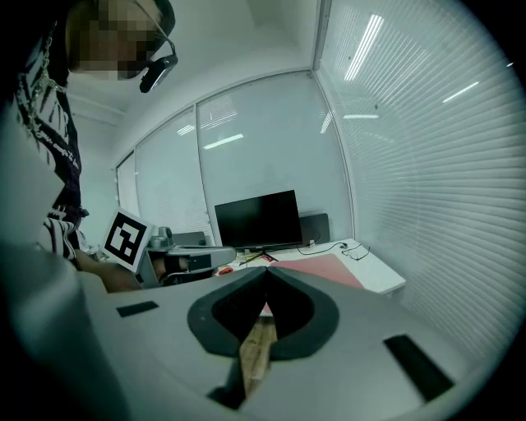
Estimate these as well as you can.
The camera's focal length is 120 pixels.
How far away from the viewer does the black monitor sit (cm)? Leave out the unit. 85.2
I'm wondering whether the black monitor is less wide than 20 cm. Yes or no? no
